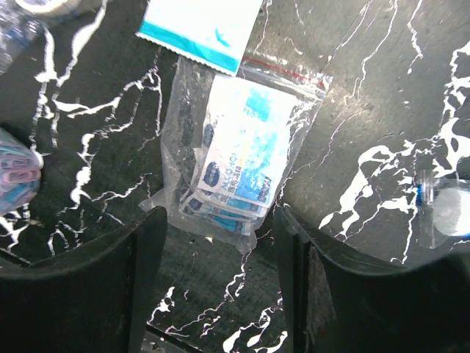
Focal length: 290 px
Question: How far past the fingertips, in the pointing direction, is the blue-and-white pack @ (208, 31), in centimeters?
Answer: About 8.7 centimetres

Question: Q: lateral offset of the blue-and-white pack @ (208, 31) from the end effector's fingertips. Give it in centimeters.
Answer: Left: 0.6 centimetres

